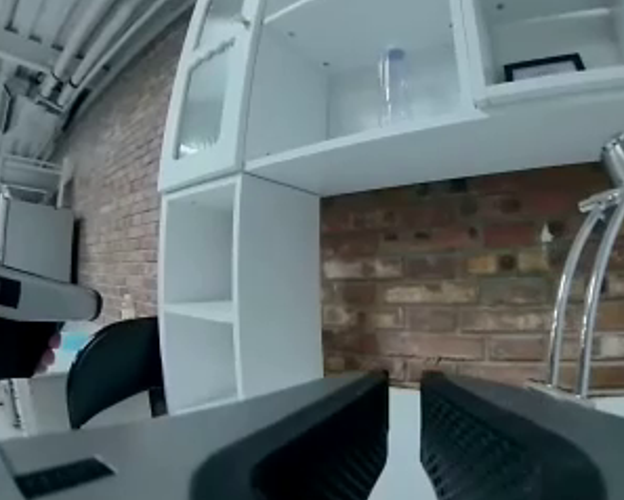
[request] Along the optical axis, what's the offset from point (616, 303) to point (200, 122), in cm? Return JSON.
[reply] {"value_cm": 25.9}
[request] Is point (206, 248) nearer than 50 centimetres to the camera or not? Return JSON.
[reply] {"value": false}
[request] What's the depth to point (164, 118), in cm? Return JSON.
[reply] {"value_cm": 149.8}
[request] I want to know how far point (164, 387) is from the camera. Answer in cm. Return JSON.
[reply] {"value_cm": 71.0}
